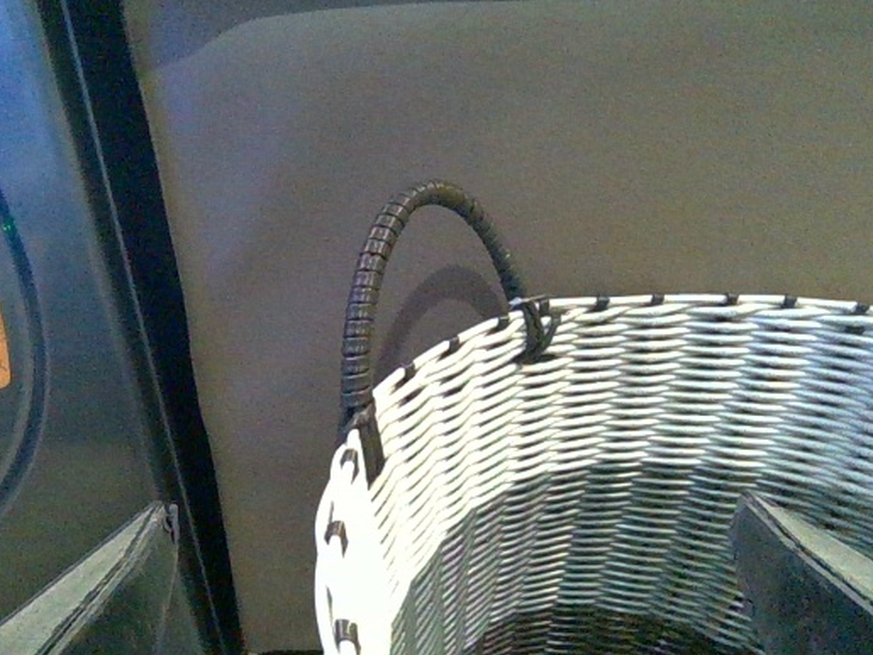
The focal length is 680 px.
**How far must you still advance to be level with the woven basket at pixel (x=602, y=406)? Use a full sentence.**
Along the tool axis, the woven basket at pixel (x=602, y=406) sits beyond the tool tip by 26.8 centimetres.

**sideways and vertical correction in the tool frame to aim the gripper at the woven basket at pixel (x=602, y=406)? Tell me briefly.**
Shift 12.6 centimetres to the right and 15.9 centimetres down.

